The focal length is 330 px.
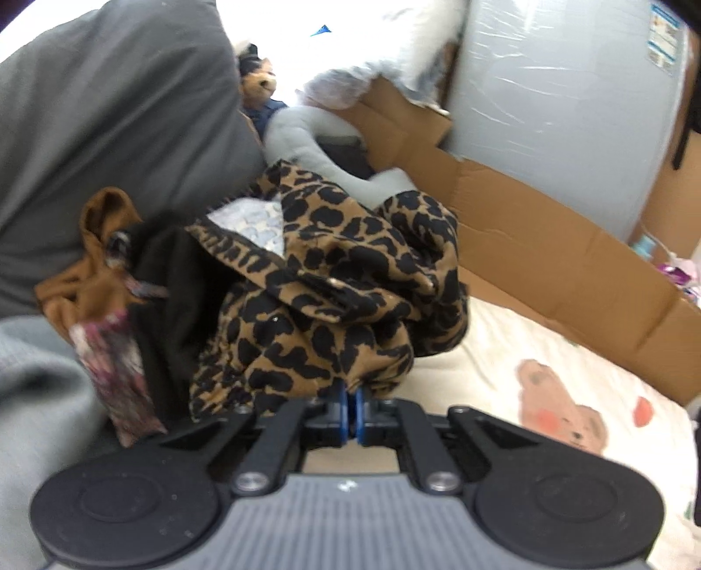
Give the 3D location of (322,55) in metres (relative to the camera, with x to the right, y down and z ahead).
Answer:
(-0.047, -0.465, 0.469)

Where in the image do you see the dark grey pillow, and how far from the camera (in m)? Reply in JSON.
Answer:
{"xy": [110, 131], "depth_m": 0.251}

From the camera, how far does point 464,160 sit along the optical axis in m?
0.542

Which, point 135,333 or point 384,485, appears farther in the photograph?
point 135,333

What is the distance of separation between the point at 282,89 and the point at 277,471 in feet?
2.196

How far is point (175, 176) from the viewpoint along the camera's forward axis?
0.349m

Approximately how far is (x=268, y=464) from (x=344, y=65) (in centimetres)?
60.9

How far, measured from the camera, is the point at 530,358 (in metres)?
0.443

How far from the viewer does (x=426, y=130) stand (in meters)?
0.535

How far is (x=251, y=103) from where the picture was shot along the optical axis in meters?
0.468

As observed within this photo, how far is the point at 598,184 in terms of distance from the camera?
0.425m

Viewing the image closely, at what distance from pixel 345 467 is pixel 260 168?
0.427 m

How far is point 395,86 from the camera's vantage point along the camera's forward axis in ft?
1.610

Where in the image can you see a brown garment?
[88, 280]

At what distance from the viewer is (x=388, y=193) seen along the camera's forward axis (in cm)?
51.4

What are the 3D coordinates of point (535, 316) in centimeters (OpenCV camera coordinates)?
(37.2, 2.4, 56.3)

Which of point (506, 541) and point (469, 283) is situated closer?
point (506, 541)

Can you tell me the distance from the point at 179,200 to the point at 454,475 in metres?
0.423

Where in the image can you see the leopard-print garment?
[333, 297]

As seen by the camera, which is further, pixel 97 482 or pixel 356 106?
pixel 356 106
